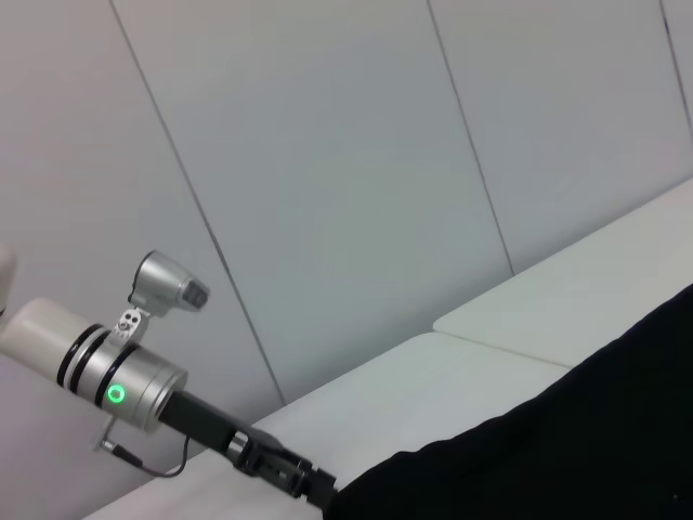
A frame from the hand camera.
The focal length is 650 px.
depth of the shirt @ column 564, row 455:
0.50 metres
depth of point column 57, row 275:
0.74 metres
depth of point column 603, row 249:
0.91 metres
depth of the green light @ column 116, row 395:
0.49 metres
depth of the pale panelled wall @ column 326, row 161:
0.85 metres
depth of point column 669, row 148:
1.06 metres
